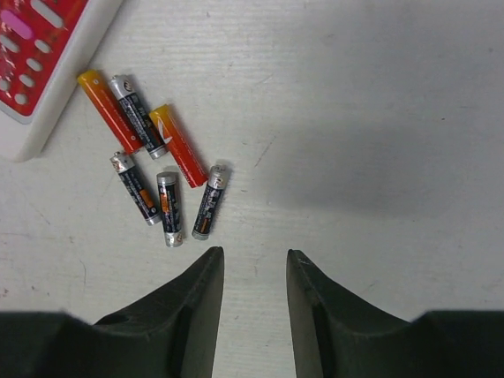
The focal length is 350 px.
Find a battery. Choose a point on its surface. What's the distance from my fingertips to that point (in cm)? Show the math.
Where the fingertips would meet: at (253, 254), depth ≈ 14.9 cm
Battery: at (119, 84), depth ≈ 16.4 cm
Ahead = object depth - fingertip depth = 16.4 - 14.9 = 1.5 cm
Right of the fingertips ≈ -6.4 cm
Down from the fingertips ≈ -7.9 cm
Total distance = sqrt(ahead^2 + right^2 + down^2) = sqrt(1.5^2 + (-6.4)^2 + (-7.9)^2) = 10.3 cm
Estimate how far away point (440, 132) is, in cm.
16.1
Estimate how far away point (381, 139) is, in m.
0.166
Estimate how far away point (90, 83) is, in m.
0.165
